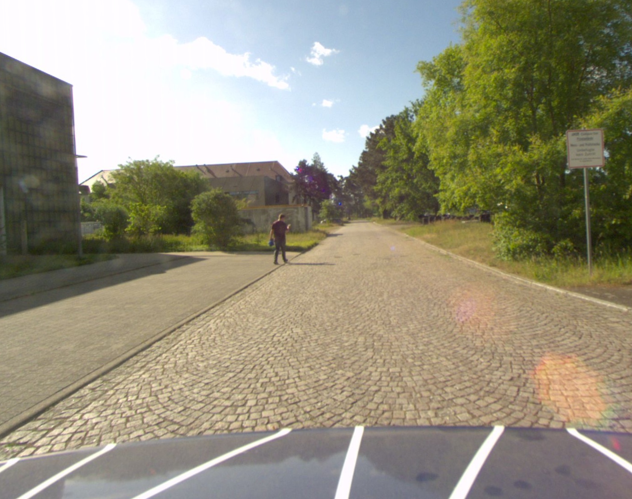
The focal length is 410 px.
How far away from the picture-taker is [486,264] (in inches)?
460

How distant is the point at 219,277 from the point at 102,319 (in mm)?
5030

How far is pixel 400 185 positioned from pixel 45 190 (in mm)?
26177

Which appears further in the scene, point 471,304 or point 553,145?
point 553,145

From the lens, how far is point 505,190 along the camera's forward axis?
957 cm

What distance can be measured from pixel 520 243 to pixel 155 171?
101 ft

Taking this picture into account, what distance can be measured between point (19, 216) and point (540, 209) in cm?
2451

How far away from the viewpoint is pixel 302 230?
35.1 meters

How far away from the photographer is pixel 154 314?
8.18 m

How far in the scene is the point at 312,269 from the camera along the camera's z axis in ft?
44.9

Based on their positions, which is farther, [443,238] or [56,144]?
[56,144]

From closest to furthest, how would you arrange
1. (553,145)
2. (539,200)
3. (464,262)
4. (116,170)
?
(553,145) < (539,200) < (464,262) < (116,170)

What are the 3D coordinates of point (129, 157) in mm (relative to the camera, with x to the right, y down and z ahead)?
(-14720, -7493, 34735)

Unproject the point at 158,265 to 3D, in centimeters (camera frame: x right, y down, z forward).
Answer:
(-567, 54, 1614)

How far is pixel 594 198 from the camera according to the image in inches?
338

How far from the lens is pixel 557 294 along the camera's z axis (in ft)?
24.1

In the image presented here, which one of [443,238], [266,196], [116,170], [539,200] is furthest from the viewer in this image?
[266,196]

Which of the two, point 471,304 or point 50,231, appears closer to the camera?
point 471,304

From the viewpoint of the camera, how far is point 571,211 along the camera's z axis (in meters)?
9.04

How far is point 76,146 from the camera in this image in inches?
1071

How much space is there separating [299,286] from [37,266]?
433 inches

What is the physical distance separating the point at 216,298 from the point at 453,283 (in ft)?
17.9

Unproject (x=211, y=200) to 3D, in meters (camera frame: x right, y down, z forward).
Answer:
(-5.11, -2.51, 21.43)
